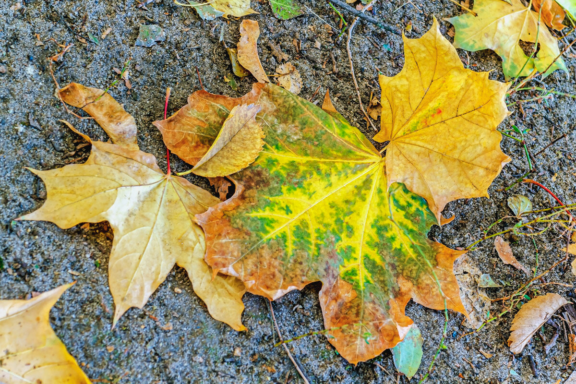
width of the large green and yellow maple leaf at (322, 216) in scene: 16.3cm
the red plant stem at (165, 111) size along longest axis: 4.6cm
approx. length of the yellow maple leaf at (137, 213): 14.6cm
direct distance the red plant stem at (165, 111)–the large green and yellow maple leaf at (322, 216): 10.2cm
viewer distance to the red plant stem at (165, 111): 26.0cm
